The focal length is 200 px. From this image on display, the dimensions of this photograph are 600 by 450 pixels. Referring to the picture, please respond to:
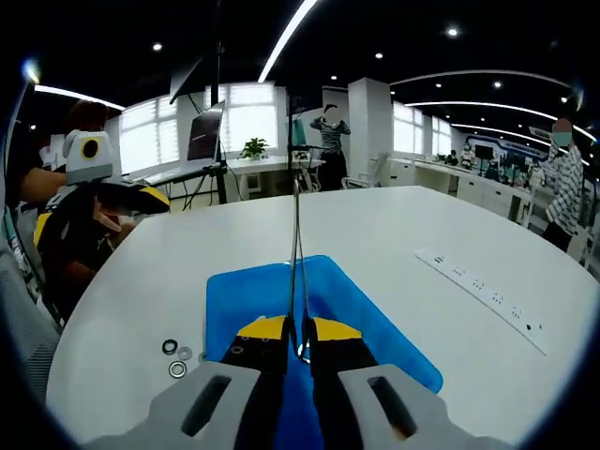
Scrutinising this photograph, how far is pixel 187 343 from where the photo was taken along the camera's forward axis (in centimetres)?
14.6

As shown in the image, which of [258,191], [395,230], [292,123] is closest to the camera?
[395,230]

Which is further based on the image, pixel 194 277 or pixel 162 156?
pixel 162 156

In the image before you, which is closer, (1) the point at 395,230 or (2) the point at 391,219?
(1) the point at 395,230

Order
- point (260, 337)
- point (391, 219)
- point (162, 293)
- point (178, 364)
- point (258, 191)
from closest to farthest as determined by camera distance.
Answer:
point (260, 337) < point (178, 364) < point (162, 293) < point (391, 219) < point (258, 191)

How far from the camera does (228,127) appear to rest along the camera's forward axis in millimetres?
3557

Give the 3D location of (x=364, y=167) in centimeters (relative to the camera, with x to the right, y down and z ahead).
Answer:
(126.9, -124.3, 372.7)

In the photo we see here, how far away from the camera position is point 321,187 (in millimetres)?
2271

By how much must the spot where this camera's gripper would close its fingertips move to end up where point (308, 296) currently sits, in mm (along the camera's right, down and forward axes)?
(4, 13, 84)

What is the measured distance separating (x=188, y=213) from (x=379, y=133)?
4.036 meters

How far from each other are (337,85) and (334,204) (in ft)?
15.306

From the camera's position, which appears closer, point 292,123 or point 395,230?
point 395,230

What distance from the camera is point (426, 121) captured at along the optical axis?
4.479 meters

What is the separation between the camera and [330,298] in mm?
189

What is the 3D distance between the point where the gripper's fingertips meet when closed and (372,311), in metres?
0.049

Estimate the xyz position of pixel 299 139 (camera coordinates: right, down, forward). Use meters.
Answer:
(-0.018, -0.794, 1.628)

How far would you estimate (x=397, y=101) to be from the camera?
4.025 meters

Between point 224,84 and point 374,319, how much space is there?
4663 millimetres

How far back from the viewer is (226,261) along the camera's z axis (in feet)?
0.950

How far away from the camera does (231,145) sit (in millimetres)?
3710

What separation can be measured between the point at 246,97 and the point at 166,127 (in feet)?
6.137

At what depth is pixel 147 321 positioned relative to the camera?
0.159 metres

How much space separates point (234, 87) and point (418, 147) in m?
5.059

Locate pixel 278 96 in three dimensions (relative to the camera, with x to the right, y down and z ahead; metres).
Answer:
(-0.495, -2.909, 3.610)

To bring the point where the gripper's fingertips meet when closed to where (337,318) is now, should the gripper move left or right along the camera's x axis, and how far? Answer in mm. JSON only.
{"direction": "right", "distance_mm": 30}

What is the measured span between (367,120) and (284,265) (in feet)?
13.229

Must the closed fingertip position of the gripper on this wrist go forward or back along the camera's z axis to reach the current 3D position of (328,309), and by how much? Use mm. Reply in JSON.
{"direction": "forward", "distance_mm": 64}
